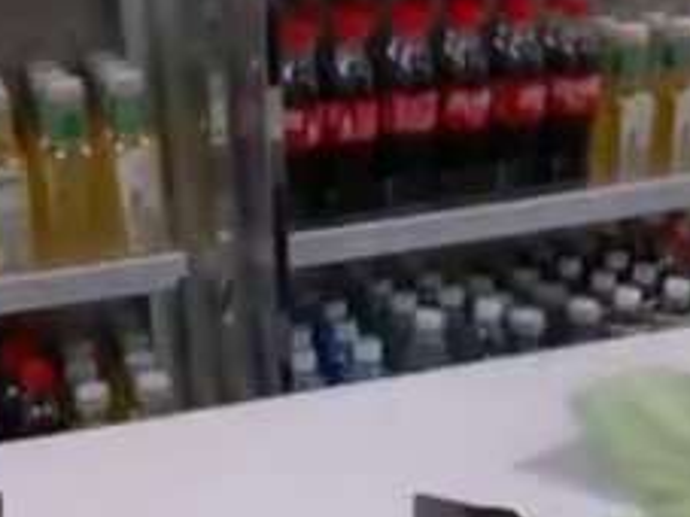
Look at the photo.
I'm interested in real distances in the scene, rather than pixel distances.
The straight-line distance between point 645,433 and point 28,381 is 0.720 m.
Relative to the camera, point 98,457 sits at a depth of 0.520 m.
As the crow flies, point 129,357 to point 500,168 is 0.499 m.
Taking depth into account, point 247,177 and point 250,348 are 0.183 m apart.
From the viewpoint of this photo, point 28,381 is 1.074 m away.
Point 250,348 lies at roughly 1.054 m from the camera.
Of point 645,433 and point 500,168, the one farther from the camera is point 500,168.
Seen from the camera, point 247,177 lies at a depth of 0.998 m.
